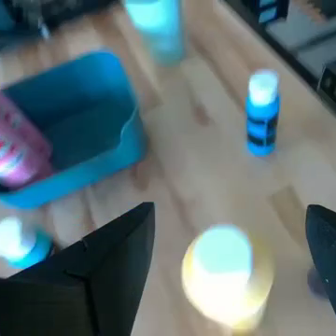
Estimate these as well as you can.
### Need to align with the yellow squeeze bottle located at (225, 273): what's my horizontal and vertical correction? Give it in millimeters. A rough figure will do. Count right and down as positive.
(-1, 33)

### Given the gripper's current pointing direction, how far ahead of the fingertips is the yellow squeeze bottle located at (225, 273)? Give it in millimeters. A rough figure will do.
13

